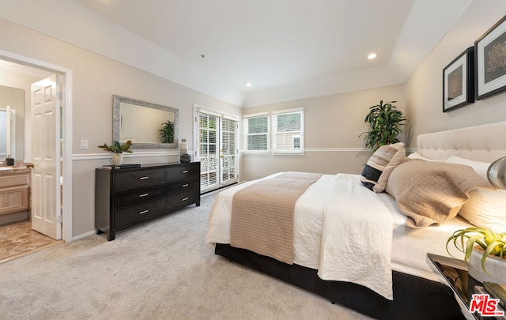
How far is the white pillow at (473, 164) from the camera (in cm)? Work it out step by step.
Edge pixels: (444, 159), (486, 173)
Physical span ~ 29.2 cm
Apparent span = sqrt((486 - 444)**2 + (173 - 159)**2) = 44 px
Focal length ~ 180 px
Distance = focal length * physical span / apparent span = 180 * 29.2 / 44 = 119.5 cm
